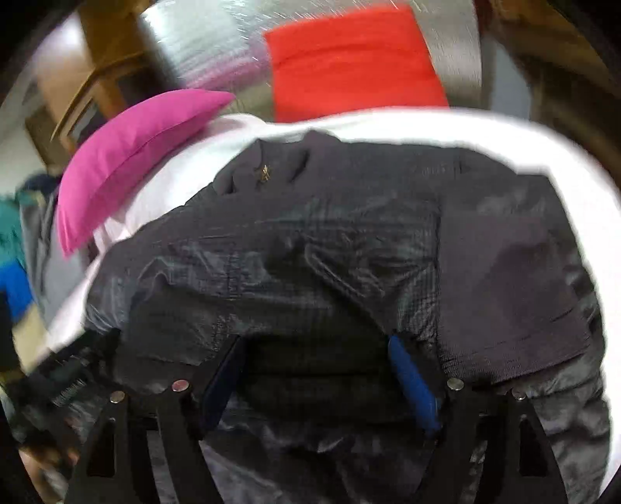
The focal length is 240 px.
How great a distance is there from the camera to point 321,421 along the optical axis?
0.093 m

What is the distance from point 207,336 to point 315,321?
0.062 meters

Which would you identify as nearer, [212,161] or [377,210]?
[377,210]

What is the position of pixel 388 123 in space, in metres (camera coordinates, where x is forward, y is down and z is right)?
(0.309, -0.238, 0.117)

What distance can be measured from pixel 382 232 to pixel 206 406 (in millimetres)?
121

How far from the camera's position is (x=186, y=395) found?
63mm

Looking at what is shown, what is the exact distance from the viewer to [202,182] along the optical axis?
12.34 inches

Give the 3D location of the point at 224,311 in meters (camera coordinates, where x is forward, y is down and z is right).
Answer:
(0.125, 0.022, -0.050)

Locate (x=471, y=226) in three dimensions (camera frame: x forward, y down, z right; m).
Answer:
(0.125, -0.030, 0.100)

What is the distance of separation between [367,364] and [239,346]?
0.061 m

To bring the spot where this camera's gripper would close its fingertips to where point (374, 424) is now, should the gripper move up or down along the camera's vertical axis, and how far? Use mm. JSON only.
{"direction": "down", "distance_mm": 31}

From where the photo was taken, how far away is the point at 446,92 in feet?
1.480

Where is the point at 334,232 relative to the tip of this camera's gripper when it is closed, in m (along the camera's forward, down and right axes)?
(0.006, -0.060, 0.011)

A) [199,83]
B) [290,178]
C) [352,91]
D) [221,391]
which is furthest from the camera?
[199,83]

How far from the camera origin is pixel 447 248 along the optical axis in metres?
0.122

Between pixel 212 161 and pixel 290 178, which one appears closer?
pixel 290 178

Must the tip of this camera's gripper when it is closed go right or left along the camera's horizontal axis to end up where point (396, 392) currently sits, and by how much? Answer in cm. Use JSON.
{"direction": "right", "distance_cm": 3.7}

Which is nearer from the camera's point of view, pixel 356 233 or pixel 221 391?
pixel 221 391

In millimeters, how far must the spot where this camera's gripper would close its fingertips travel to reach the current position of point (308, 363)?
23

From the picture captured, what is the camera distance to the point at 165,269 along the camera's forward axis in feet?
0.464

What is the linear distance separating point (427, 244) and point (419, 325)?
0.153 ft

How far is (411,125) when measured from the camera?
11.59 inches

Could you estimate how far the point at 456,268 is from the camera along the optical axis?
115 millimetres

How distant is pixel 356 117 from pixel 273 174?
0.707 feet

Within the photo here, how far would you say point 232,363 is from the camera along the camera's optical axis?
93mm

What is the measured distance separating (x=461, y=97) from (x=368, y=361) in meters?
0.774

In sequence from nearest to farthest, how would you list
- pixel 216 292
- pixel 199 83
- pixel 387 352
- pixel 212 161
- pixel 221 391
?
pixel 221 391
pixel 387 352
pixel 216 292
pixel 212 161
pixel 199 83
